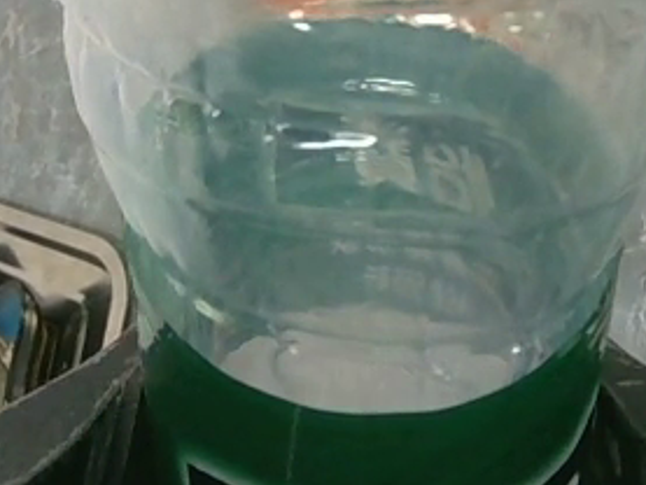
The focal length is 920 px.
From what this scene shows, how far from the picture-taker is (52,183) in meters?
0.62

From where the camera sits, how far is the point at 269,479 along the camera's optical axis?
81 millimetres

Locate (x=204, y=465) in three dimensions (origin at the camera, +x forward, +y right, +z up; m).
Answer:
(0.087, -0.011, -0.021)

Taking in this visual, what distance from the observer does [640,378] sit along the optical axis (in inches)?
4.03

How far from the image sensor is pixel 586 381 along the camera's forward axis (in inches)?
3.65

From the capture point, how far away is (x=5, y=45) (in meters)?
0.66

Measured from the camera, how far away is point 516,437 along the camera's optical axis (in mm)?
78

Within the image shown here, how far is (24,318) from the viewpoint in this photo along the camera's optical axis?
0.58 metres

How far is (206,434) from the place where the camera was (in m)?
0.09

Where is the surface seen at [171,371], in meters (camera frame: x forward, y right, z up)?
(0.089, -0.014, -0.012)

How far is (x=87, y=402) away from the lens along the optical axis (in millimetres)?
98
